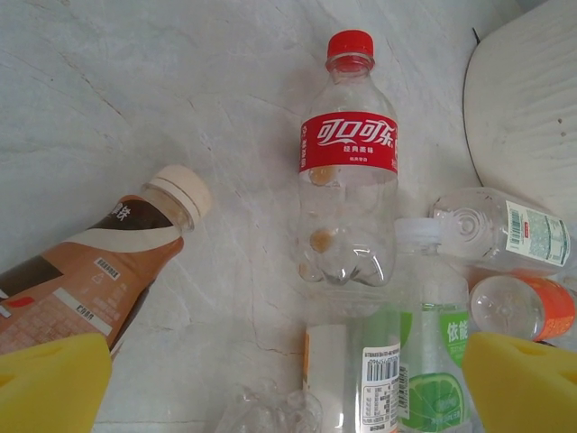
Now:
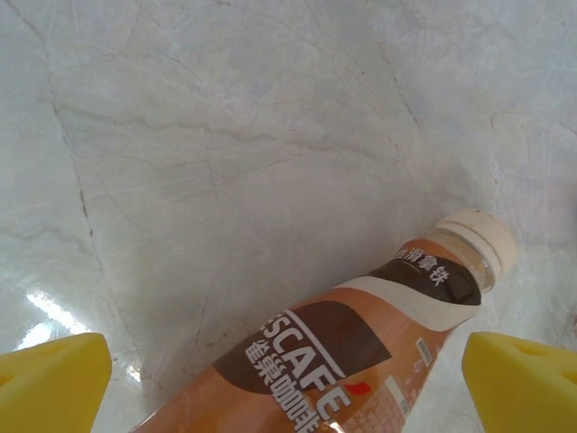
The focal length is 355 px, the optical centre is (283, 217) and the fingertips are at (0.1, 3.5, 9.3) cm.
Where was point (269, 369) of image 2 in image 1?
out of view
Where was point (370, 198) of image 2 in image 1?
[93, 183]
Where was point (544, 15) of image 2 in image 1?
[210, 16]
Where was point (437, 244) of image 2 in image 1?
[136, 195]
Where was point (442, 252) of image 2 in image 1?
[134, 198]
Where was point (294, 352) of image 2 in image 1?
out of view
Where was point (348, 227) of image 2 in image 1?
[78, 212]
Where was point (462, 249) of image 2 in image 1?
[157, 196]
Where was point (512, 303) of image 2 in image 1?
[254, 240]
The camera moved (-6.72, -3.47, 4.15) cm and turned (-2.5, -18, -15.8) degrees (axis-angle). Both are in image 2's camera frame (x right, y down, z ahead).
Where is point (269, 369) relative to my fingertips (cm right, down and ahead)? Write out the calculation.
In image 1: out of view, so can't triangulate
Depth by eye ≈ 10.4 cm
Right of the camera = (x - centre x) · depth / focal length = (269 - 283) · 10.4 / 355 = -0.4 cm
Down from the camera = (y - centre y) · depth / focal length = (369 - 217) · 10.4 / 355 = 4.5 cm
Offset = (right, down, depth) - fingertips = (-0.4, 4.5, 10.4) - (0.1, 3.5, 9.3) = (-0.5, 1.0, 1.1) cm
Between the fingers? maybe
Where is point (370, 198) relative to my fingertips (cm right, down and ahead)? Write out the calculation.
In image 1: (93, 183)
Lens distortion: small
Corrected for the turn = (93, 183) rotated by (2.5, 18, 15.8) degrees = (234, 140)
Parallax in x = 234 - 370 = -136 px
Pixels from centre = 234 - 283 = -49 px
Depth = (focal length · move right - pixels from centre · move ahead) / parallax = (355 · (-6.72) - (-49) · 4.15) / (-136) = (-2385.6 - (-203.35)) / (-136) = -2182.25 / (-136) = 16.0 cm
Right of the camera = (x - centre x) · depth / focal length = (370 - 283) · 16.0 / 355 = 3.9 cm
Down from the camera = (y - centre y) · depth / focal length = (198 - 217) · 16.0 / 355 = -0.9 cm
Offset = (right, down, depth) - fingertips = (3.9, -0.9, 16.0) - (0.1, 3.5, 9.3) = (3.8, -4.4, 6.7) cm
Between the fingers? no
